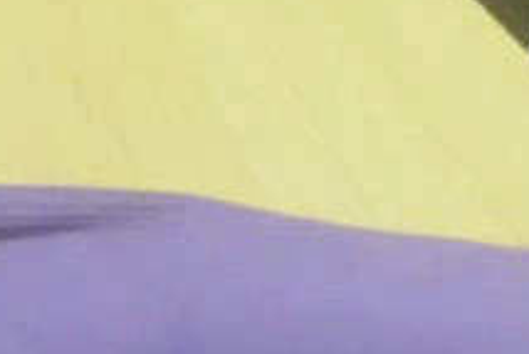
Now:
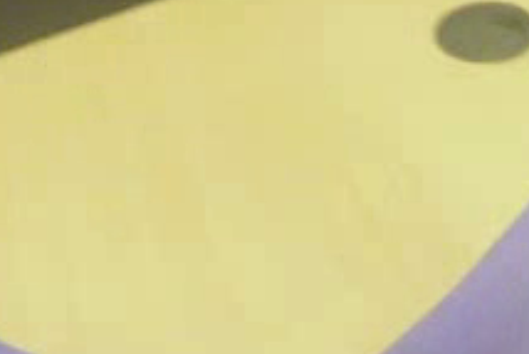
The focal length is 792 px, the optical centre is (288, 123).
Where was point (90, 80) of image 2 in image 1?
out of view
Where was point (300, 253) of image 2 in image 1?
out of view
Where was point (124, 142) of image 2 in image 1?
out of view
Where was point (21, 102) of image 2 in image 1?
out of view
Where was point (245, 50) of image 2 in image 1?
out of view
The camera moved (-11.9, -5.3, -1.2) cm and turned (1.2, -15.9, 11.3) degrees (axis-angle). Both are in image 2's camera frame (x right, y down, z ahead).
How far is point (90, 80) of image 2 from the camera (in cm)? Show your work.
Match in image 1: out of view, so can't triangulate
Depth by eye ≈ 41.1 cm
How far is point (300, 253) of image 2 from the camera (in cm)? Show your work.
Match in image 1: out of view, so can't triangulate
Depth by eye ≈ 29.5 cm
